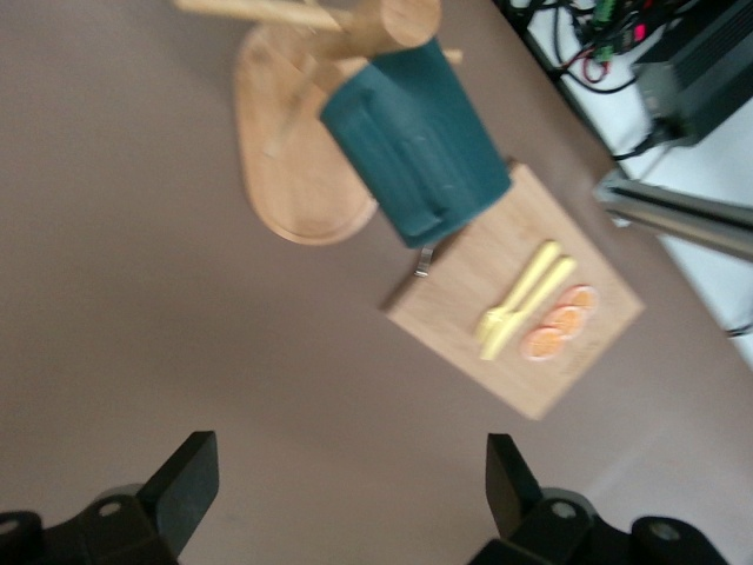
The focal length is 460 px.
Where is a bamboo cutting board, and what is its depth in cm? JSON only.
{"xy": [440, 306], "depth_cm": 56.7}
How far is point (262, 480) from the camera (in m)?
0.61
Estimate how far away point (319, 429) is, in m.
0.60
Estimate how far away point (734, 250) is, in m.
0.45
